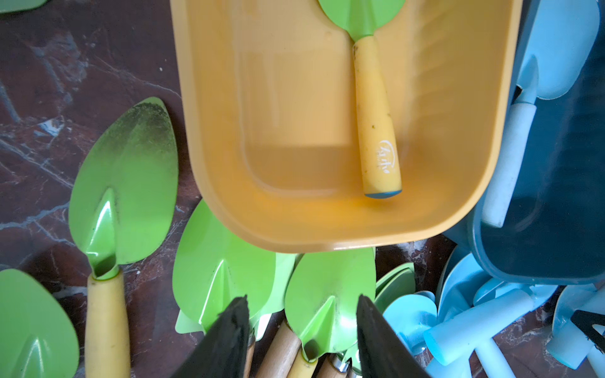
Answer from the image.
1. Suppose the green shovel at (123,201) gets nudged to the right in the picture; would it end up more centred? Return JSON.
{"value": "yes"}
2. Measuring the green shovel's sideways offset from the gripper along the camera's left-to-right axis, is it negative or positive? Return JSON.
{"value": "negative"}
